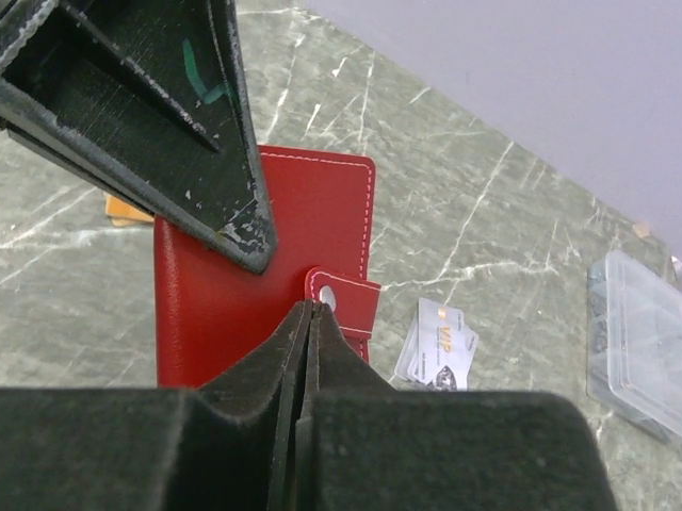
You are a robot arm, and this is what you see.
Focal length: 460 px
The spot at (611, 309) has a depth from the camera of 55.1 centimeters.
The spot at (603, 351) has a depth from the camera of 52.3 centimeters.
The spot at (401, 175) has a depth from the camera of 54.5 centimeters.
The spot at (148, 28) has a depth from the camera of 11.3 centimeters.
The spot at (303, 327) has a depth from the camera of 11.6 centimeters.
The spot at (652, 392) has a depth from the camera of 50.4 centimeters.
